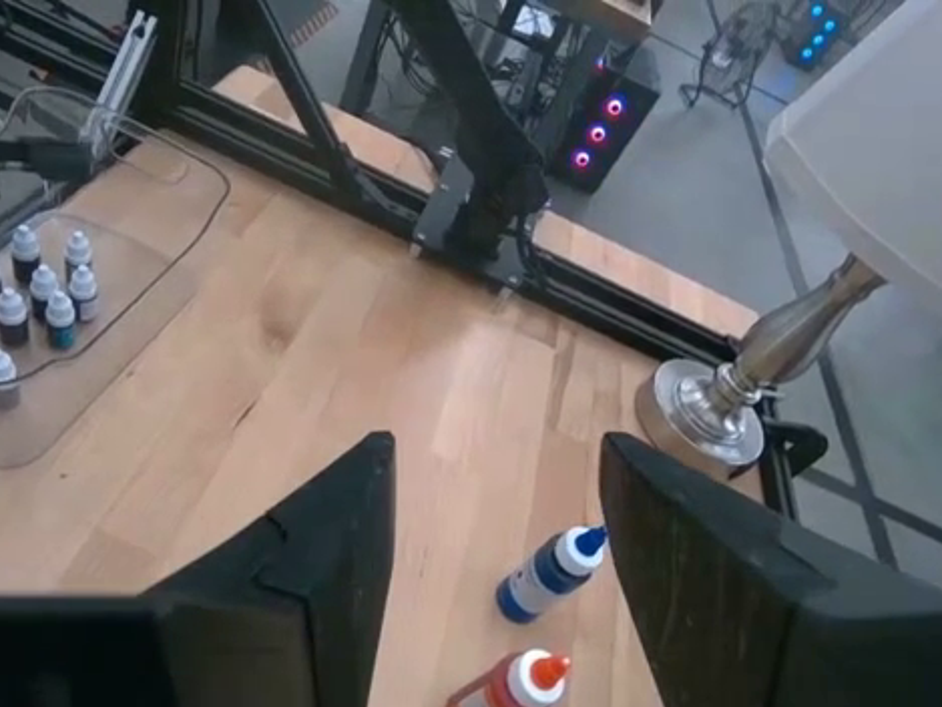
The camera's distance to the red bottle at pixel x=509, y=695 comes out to 34.7 cm.
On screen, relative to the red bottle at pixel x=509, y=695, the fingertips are higher.
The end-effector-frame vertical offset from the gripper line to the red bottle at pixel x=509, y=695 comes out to 23.6 cm down.
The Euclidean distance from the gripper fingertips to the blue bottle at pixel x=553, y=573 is 33.9 cm.
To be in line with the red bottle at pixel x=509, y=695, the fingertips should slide 3.4 cm right.
